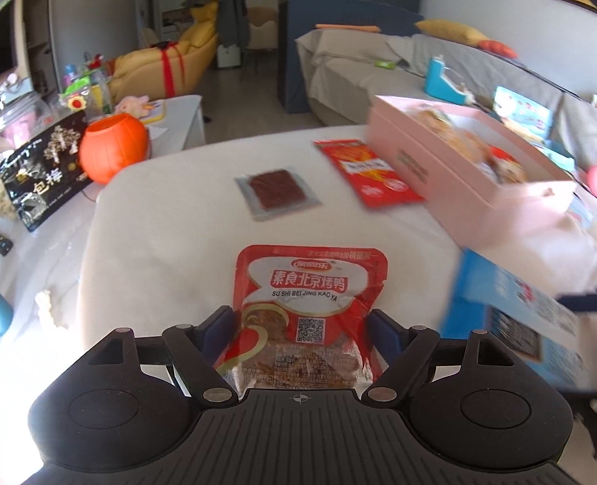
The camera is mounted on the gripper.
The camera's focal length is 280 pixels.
So how far away from us is the spot at pixel (306, 379) in this picture (meters)? Answer: 0.11 meters
how far is it the spot at pixel (284, 179) to the spot at pixel (425, 48)
Give it in meters. Answer: 1.66 meters
Depth estimate for the spot at pixel (425, 48), please. Give it in meters. Answer: 1.22 meters
Find the depth of the spot at pixel (205, 91). Give it in meters. Answer: 2.36 meters
